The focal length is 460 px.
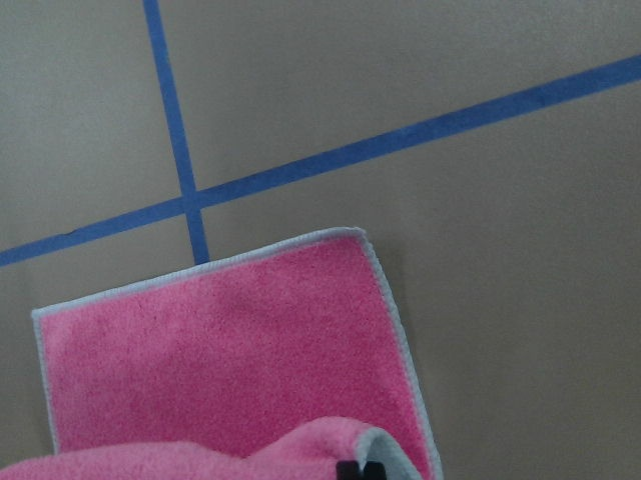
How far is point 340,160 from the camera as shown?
0.766 ft

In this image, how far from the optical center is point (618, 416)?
191mm

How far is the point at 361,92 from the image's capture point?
0.230 metres

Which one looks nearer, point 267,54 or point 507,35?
point 507,35

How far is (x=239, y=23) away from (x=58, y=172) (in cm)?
15.5

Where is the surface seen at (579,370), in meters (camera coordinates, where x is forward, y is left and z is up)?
(0.196, -0.110, -0.056)

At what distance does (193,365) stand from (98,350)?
0.231 feet

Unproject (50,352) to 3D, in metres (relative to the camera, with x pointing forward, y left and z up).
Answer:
(0.298, 0.175, -0.074)

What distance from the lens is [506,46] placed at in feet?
0.676

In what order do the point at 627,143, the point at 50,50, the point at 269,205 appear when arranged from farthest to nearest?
the point at 50,50 → the point at 269,205 → the point at 627,143

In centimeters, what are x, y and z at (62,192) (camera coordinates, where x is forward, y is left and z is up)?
(30.0, 16.8, 3.0)

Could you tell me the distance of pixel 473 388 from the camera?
0.211 m

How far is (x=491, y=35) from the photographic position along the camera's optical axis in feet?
0.684

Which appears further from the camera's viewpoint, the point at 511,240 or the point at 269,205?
the point at 269,205

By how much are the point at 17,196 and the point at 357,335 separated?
0.253 m

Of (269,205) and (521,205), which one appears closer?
(521,205)

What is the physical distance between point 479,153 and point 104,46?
235 millimetres

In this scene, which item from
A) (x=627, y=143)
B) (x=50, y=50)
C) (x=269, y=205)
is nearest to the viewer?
(x=627, y=143)

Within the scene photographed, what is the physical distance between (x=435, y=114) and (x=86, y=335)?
0.792ft

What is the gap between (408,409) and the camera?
0.717ft

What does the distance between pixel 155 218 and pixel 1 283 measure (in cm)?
14.1

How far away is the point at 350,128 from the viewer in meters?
0.232

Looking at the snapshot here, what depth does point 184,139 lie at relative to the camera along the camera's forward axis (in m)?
0.266
